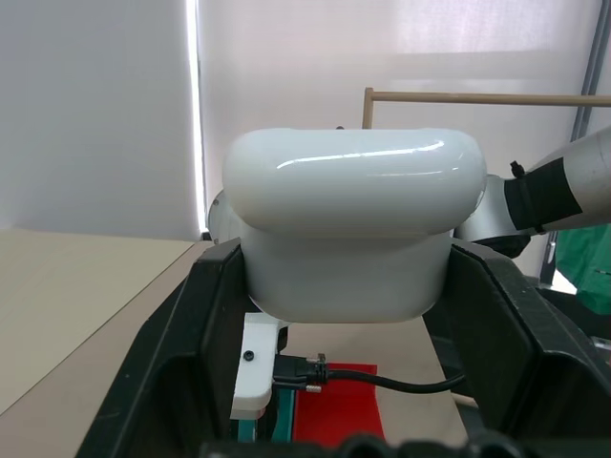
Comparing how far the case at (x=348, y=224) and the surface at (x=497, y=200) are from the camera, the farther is the surface at (x=497, y=200).
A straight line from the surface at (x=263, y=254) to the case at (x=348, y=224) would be 23 millimeters long.
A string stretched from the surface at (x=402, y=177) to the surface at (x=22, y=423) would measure 366 millimeters.
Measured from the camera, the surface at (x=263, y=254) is 88 millimeters away.
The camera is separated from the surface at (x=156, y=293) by 512 millimeters.
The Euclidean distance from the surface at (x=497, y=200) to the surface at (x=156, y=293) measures 432 millimeters.
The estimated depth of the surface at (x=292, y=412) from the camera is 257 millimeters.
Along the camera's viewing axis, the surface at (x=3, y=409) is 304 millimeters out.
